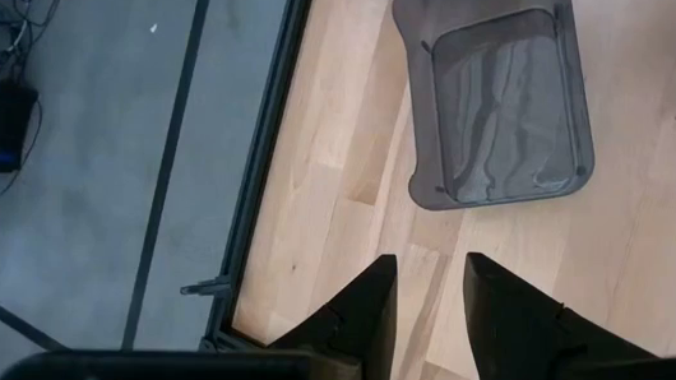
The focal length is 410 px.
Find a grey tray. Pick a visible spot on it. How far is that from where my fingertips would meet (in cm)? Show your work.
Where the fingertips would meet: at (431, 276), depth ≈ 11.0 cm
Grey tray: at (504, 98), depth ≈ 39.1 cm
Ahead = object depth − fingertip depth = 39.1 − 11.0 = 28.1 cm
Right of the fingertips ≈ 9.6 cm
Down from the fingertips ≈ -11.9 cm
Total distance = √(ahead² + right² + down²) = √(28.1² + 9.6² + (-11.9)²) = 32.0 cm
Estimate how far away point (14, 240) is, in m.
2.305
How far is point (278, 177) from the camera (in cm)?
49.2
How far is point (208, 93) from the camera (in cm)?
177.5
